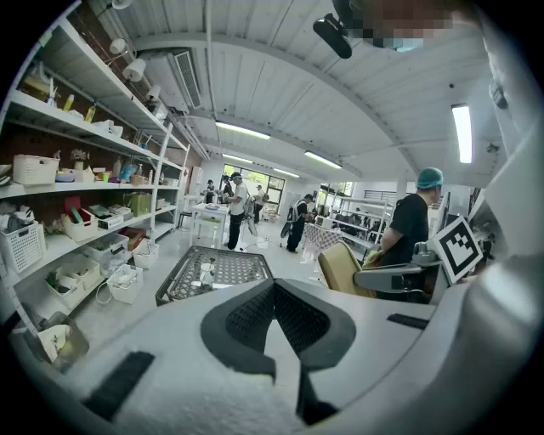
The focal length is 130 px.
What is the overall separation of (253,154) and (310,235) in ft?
11.417

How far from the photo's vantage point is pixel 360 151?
2636 millimetres

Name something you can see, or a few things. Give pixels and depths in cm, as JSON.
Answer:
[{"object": "table", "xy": [223, 274], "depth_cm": 73.0}]

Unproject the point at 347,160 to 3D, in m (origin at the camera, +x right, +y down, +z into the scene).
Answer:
(2.266, -1.652, 3.348)

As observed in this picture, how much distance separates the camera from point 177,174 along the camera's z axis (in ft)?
7.785

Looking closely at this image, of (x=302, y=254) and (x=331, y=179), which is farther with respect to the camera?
(x=331, y=179)

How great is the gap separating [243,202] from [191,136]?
2.712 m

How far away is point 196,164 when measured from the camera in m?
4.859

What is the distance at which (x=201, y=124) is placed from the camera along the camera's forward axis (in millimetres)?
2947

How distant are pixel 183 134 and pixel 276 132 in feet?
8.182

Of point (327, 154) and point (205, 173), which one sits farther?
point (205, 173)

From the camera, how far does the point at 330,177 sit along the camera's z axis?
4.976 meters

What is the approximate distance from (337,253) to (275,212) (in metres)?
4.871

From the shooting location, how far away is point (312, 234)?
125.20 inches

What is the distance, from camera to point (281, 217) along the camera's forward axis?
5068 millimetres

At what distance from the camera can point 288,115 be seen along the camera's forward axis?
213.0cm

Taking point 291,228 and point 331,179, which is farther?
point 331,179

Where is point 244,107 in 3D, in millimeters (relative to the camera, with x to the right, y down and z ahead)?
(-542, -2159, 2093)
